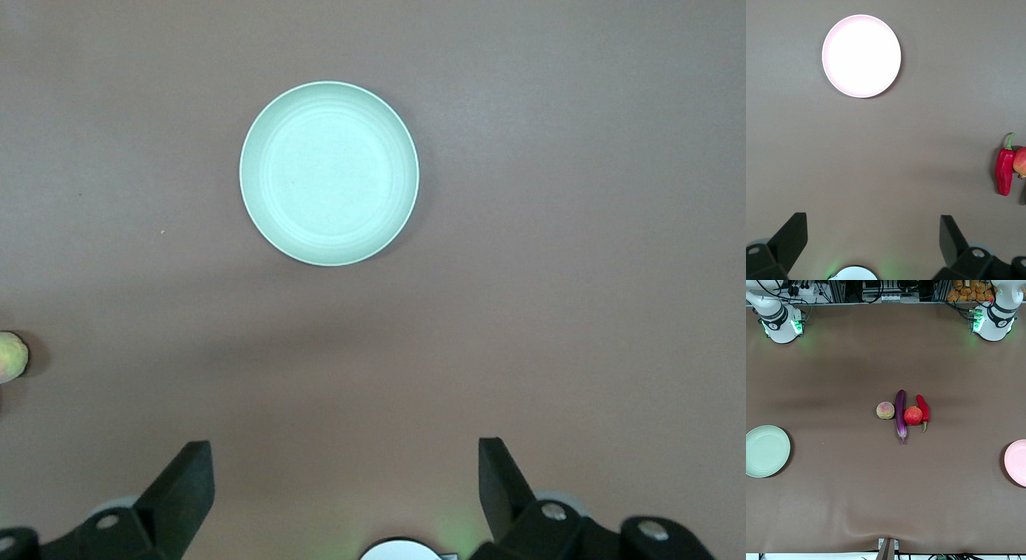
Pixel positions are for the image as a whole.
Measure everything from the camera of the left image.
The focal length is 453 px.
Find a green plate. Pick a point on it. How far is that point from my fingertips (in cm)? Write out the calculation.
Where the fingertips would meet: pixel (346, 445), depth ~ 16.4 cm
Green plate: pixel (328, 171), depth ~ 57.9 cm
Forward = object depth - fingertip depth = 57.9 - 16.4 = 41.5 cm
Right of the fingertips ~ -5.0 cm
Down from the fingertips ~ -20.1 cm
Straight-line distance = sqrt(forward**2 + right**2 + down**2) = sqrt(41.5**2 + (-5.0)**2 + (-20.1)**2) = 46.4 cm
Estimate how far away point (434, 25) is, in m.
0.54
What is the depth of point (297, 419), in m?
0.66
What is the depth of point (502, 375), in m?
0.64
